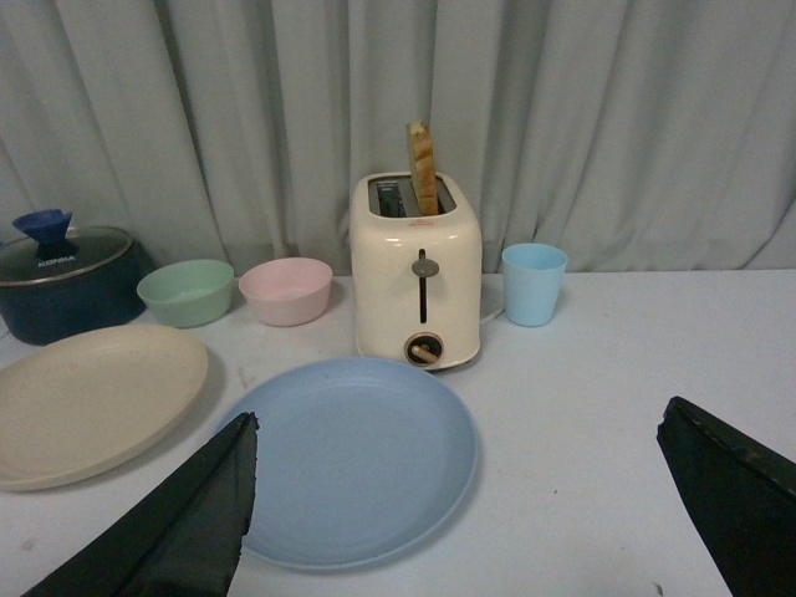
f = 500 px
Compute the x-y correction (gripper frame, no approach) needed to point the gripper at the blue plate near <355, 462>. left by 4.6 cm, down by 25.7 cm
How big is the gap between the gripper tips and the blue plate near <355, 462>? approx 34.2 cm
